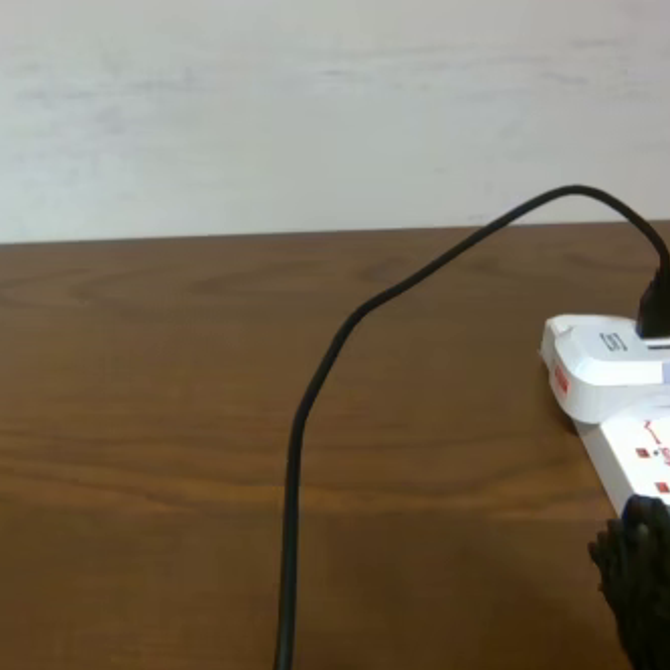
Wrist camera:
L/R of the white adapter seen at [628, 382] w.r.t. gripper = right
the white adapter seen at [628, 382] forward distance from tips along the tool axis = 202 millimetres
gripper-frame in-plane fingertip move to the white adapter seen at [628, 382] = right 172 millimetres; down 81 millimetres
